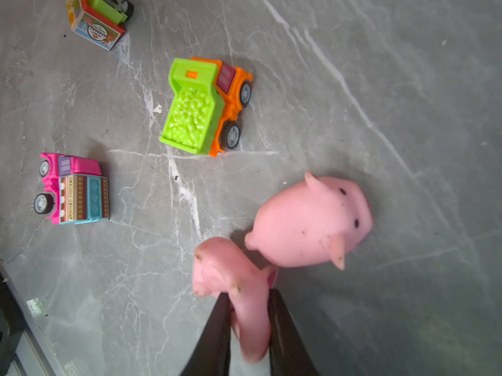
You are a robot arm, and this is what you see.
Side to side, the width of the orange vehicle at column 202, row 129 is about 33 millimeters.
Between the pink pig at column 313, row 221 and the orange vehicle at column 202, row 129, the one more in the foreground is the pink pig.
